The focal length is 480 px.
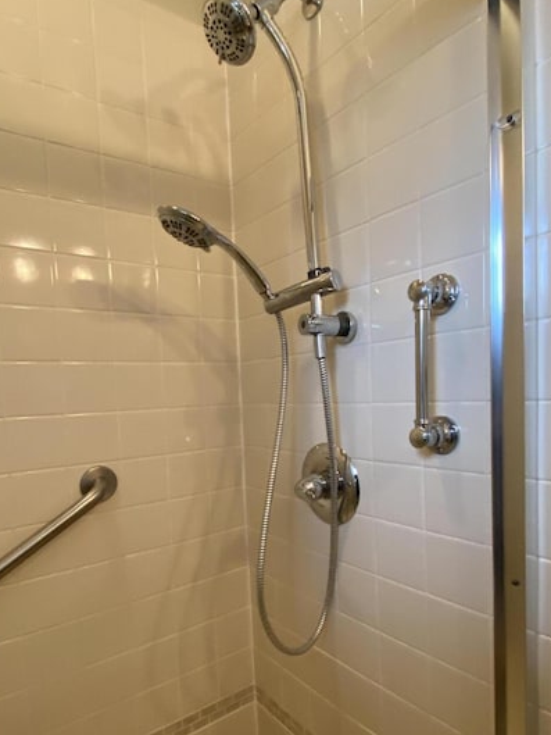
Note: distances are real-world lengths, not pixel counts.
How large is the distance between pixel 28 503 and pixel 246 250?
2.59 ft

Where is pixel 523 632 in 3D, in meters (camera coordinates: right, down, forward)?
(0.35, 0.38, 0.64)

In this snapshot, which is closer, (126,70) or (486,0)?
(486,0)

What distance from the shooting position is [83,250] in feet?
3.56

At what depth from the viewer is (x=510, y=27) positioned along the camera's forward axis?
711mm

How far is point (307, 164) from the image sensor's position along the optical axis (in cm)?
101

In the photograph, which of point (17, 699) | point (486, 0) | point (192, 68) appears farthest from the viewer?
point (192, 68)

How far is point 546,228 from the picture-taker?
0.67 meters

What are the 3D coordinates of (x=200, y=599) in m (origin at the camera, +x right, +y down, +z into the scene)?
(-0.20, 0.61, 1.17)

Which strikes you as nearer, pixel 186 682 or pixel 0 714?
pixel 0 714

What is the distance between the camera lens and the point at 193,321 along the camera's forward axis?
123 centimetres

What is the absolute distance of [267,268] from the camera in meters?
1.20

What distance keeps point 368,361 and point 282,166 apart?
1.71ft

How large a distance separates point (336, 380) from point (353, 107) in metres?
0.52

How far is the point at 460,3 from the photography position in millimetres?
820

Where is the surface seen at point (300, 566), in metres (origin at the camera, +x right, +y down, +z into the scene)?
(0.06, 0.49, 1.11)

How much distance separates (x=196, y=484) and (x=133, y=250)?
1.91ft

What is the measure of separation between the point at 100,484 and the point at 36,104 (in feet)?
2.65

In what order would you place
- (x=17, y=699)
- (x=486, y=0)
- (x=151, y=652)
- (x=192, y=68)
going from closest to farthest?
1. (x=486, y=0)
2. (x=17, y=699)
3. (x=151, y=652)
4. (x=192, y=68)

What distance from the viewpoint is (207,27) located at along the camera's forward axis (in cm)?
96

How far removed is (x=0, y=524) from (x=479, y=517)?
91 cm

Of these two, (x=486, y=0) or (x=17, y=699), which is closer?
(x=486, y=0)

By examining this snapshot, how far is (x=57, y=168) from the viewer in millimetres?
1075
